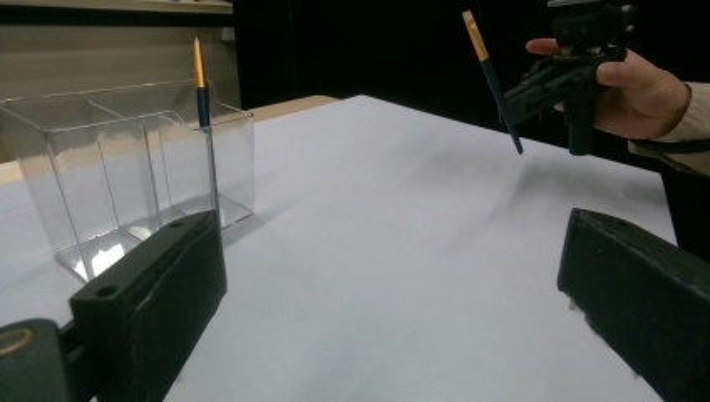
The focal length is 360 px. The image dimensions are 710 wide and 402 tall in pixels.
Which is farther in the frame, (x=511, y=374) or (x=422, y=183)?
(x=422, y=183)

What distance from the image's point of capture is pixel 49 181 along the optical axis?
0.599 feet

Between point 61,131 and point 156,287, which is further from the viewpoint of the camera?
point 61,131

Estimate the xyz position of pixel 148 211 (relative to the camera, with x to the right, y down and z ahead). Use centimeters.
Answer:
(-12.6, 0.7, 22.0)

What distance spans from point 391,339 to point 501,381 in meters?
0.063

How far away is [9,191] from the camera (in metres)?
0.296

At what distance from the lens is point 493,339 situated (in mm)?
220

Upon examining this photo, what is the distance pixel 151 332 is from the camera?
6.2cm

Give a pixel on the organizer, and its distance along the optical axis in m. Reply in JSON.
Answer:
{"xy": [126, 176], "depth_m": 0.201}

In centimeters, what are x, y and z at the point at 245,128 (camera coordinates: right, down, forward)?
(-8.0, -5.3, 26.3)

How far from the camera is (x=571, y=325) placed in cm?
23.8

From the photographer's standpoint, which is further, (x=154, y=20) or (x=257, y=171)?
(x=154, y=20)

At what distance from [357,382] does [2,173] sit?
16.09 inches

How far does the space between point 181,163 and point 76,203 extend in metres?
0.060

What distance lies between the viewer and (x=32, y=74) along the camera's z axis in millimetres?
1154

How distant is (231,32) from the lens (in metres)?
1.719

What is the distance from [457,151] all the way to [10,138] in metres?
0.443

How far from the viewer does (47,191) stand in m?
0.190
